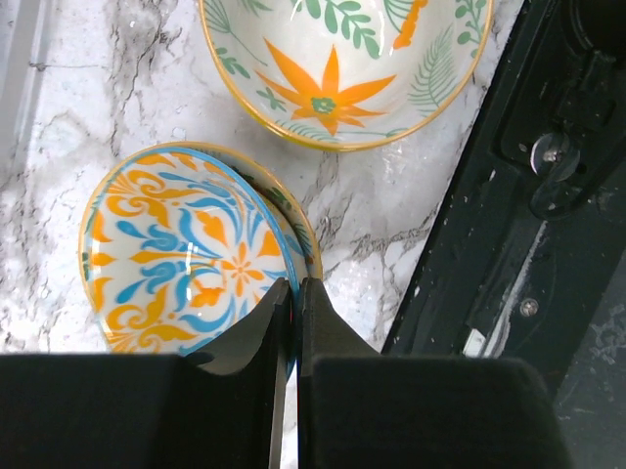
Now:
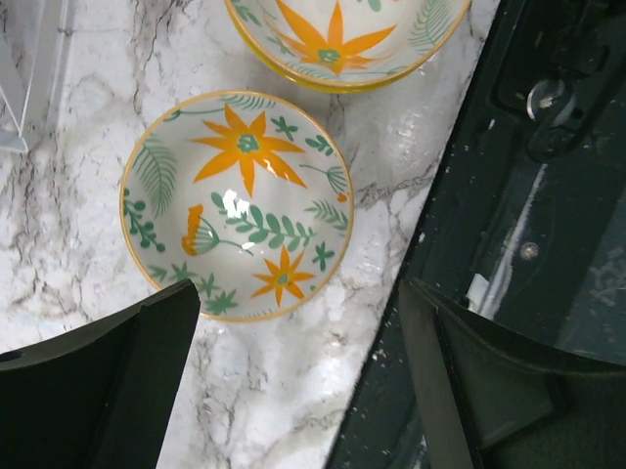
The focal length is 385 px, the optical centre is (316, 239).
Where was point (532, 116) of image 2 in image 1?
[535, 169]
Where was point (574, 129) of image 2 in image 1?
[579, 184]
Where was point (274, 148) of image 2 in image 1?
hidden
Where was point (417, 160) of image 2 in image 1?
[414, 211]
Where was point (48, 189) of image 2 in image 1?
[14, 233]
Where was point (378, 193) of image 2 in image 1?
[372, 245]
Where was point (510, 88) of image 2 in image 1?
[512, 139]
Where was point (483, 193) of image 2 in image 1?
[482, 247]
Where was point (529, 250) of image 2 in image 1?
[528, 307]
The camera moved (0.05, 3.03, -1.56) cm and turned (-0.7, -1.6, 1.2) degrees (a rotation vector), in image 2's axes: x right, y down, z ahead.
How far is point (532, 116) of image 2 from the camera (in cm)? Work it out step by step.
Match in image 1: (535, 169)
Lens distortion: small
Without the rotation = (535, 169) rotated by (0.7, 1.6, -1.2) degrees = (548, 158)
Shift in y = 158 - 116 = 42 px
Pixels from centre = 158 - 239 = -81 px
Depth = (focal length · move down - pixels from centre · move ahead) / shift = (385 · 3.03 - (-81) · (-1.56)) / 42 = (1166.55 - 126.36) / 42 = 1040.19 / 42 = 24.8 cm
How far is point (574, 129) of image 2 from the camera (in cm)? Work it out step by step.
Match in image 1: (579, 184)
Lens distortion: small
Without the rotation = (579, 184) rotated by (0.7, 1.6, -1.2) degrees = (594, 172)
Shift in y = 172 - 129 = 43 px
Pixels from centre = 172 - 239 = -67 px
Depth = (focal length · move down - pixels from centre · move ahead) / shift = (385 · 3.03 - (-67) · (-1.56)) / 43 = (1166.55 - 104.52) / 43 = 1062.03 / 43 = 24.7 cm
